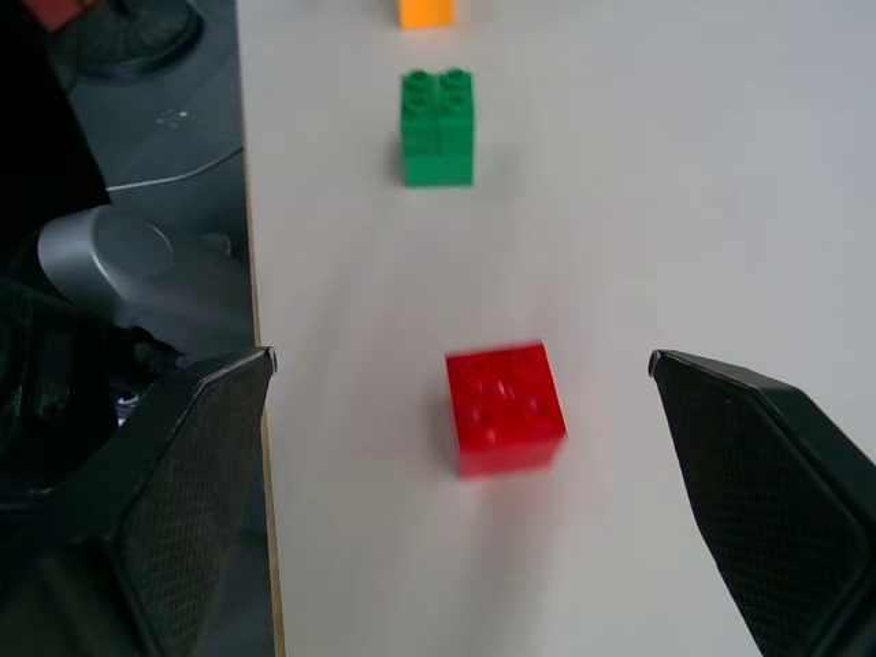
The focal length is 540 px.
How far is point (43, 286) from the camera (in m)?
0.351
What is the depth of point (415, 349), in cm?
20.8
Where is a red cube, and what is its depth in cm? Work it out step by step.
Position in the image: (503, 393)
Edge pixels: (498, 349), (515, 470)
Span in the image = √((515 − 498)² + (470 − 349)²) = 122 px
Real span ≈ 4.0 cm
Distance = focal length × real span ÷ span in the image = 540 × 4.0 ÷ 122 = 17.7 cm
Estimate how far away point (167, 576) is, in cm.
6.0
